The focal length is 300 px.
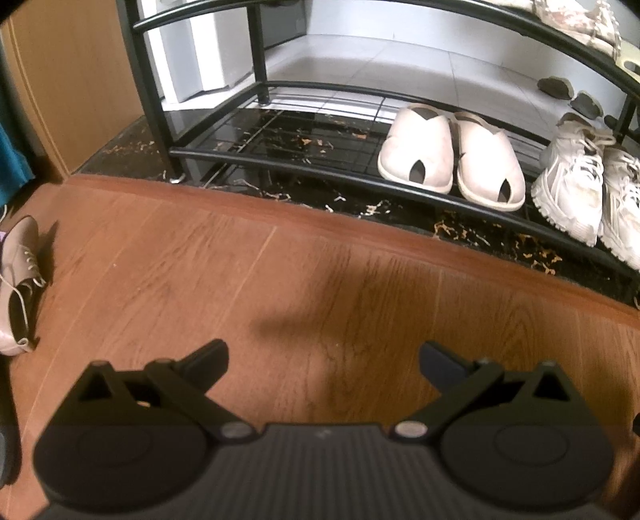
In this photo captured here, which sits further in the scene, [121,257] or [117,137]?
[117,137]

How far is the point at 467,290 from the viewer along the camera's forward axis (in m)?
0.278

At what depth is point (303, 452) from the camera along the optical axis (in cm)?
5.3

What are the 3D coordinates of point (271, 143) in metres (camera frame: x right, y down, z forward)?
(-0.084, -0.212, 0.452)

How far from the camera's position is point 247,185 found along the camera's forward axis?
15.14 inches

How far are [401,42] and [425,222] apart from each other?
53.11 inches

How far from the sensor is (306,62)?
799mm

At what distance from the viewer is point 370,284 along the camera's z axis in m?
0.287

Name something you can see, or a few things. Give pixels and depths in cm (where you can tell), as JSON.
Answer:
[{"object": "black metal shoe rack", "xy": [320, 168], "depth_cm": 31.5}, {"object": "wooden cabinet", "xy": [72, 80]}, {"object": "pink lace-up shoe", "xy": [20, 280]}]

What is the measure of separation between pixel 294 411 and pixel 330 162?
336 millimetres

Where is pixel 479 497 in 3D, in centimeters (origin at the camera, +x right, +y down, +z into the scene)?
(2.8, 4.0, 3.6)

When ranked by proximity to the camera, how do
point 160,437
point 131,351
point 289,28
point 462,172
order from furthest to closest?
point 289,28 → point 462,172 → point 131,351 → point 160,437

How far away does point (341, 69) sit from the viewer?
28.89 inches

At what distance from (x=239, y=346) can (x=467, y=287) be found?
0.232 m

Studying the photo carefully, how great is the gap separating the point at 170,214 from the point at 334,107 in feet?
1.268

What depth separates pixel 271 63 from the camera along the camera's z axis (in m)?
0.818

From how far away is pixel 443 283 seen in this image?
11.19 inches

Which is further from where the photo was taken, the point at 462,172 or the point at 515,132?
the point at 515,132
